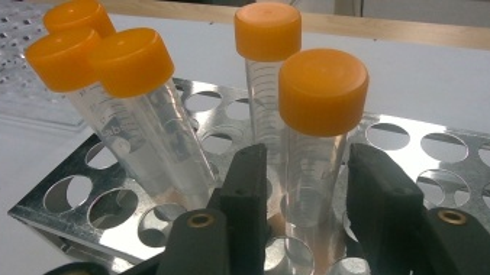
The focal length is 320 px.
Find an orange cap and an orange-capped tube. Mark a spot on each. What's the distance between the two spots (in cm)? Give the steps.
Orange cap: at (267, 20), depth ≈ 9.2 cm
Orange-capped tube: at (322, 74), depth ≈ 7.3 cm
Gap in the image plane ≈ 2.6 cm
Depth gap = 9.2 - 7.3 = 1.9 cm
Distance = sqrt(gap in the image plane^2 + depth gap^2) = sqrt(2.6^2 + 1.9^2) = 3.2 cm
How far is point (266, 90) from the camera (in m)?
0.108
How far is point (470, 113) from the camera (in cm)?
25.8
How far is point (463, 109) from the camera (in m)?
0.262
